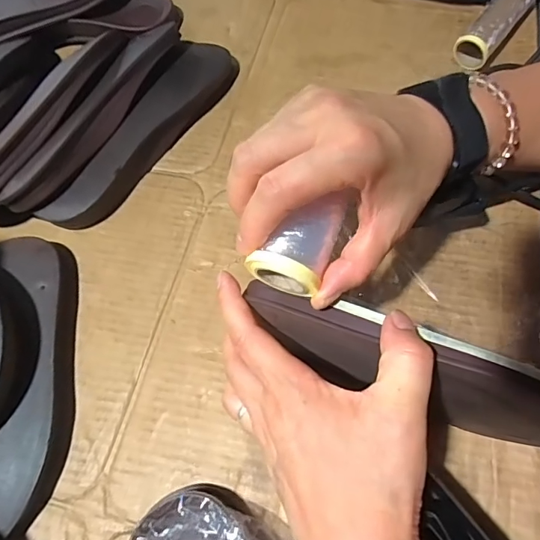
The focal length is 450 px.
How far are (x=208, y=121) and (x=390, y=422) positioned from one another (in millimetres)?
297

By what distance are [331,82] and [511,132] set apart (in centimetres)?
19.2

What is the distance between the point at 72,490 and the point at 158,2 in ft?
1.404

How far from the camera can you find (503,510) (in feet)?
0.822

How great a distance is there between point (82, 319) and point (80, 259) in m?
0.048

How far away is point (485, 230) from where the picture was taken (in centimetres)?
32.1

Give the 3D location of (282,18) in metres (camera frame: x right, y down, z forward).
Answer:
(0.012, -0.249, 0.435)

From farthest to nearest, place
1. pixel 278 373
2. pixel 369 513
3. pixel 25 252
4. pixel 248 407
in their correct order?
pixel 25 252 → pixel 248 407 → pixel 278 373 → pixel 369 513

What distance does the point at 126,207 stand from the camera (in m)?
0.369

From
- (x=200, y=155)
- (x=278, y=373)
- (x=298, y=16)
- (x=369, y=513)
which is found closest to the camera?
(x=369, y=513)

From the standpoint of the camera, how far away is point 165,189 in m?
0.370

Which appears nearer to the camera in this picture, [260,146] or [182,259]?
[260,146]

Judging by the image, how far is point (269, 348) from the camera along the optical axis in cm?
23.8

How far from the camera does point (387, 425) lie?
19.2 centimetres

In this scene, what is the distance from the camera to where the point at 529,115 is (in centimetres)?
26.0

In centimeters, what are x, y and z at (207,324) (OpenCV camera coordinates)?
(-4.2, 3.7, 32.2)

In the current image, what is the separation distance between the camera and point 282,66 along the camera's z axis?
408mm

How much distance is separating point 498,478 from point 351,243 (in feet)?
0.539

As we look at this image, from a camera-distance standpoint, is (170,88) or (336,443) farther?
(170,88)

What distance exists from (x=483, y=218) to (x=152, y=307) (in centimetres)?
25.2

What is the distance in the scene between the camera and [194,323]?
1.059 ft

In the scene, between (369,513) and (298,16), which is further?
(298,16)

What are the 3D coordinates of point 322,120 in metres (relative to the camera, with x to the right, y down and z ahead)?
(0.024, -0.069, 0.204)
